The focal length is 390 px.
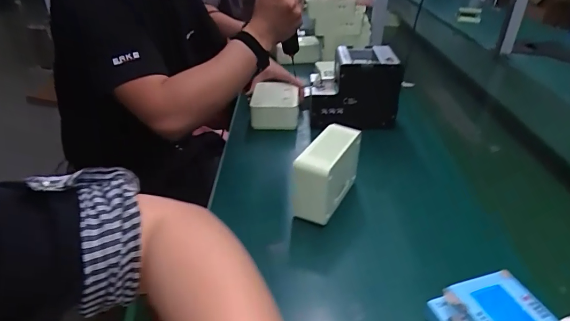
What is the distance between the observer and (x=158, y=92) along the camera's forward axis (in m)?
0.640

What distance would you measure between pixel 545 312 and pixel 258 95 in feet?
2.443

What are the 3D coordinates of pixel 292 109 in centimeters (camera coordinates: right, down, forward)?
(1.6, -11.0, 83.8)

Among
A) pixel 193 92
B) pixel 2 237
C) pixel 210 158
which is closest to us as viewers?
pixel 2 237

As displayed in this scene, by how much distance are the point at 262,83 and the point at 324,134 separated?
0.390 m

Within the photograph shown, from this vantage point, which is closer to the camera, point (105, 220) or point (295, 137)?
point (105, 220)

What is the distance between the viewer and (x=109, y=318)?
3.535 feet

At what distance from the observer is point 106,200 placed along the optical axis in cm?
25.5

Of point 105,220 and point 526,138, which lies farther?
point 526,138

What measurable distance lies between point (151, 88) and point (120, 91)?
2.20 inches

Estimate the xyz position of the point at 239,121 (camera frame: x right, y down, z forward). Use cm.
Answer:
(-10.8, -9.3, 91.1)

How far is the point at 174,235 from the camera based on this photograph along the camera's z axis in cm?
26.7

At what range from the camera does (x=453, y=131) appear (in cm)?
87.7

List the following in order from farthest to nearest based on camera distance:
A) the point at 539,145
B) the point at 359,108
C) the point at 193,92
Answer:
the point at 539,145 → the point at 359,108 → the point at 193,92

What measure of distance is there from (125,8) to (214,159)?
375 millimetres

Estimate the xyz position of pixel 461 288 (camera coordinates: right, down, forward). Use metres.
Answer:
(0.195, 0.141, 0.425)

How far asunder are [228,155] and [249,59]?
320mm

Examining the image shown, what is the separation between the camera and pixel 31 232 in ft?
0.706

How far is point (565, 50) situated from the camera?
1353mm

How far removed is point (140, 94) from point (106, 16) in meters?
0.289

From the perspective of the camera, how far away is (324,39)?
125.3 cm

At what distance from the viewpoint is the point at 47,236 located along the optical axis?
22.1cm

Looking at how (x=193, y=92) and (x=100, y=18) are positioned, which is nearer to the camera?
(x=193, y=92)
